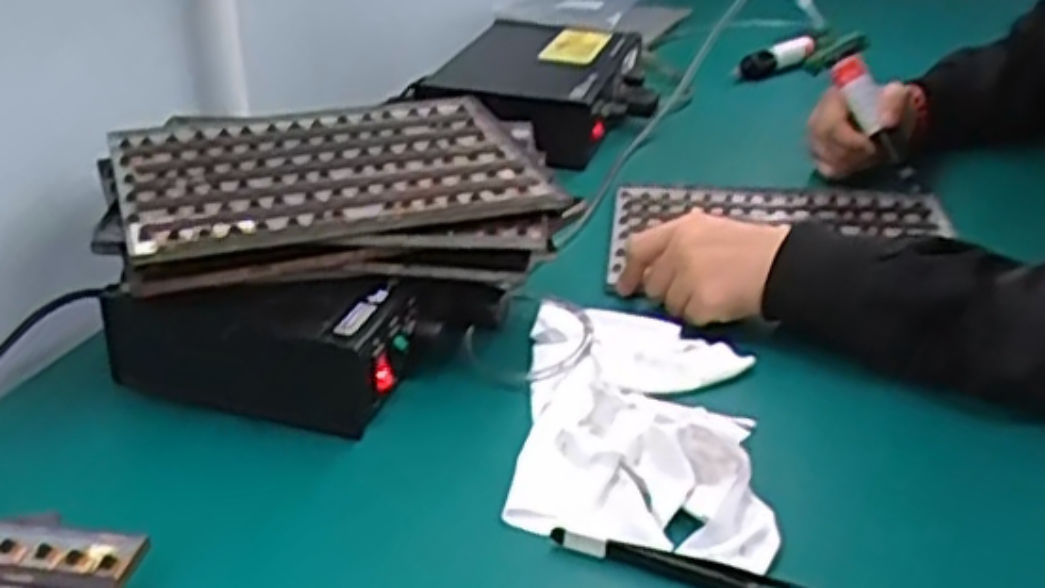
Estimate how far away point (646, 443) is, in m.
0.580
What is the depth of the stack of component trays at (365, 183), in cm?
68.5
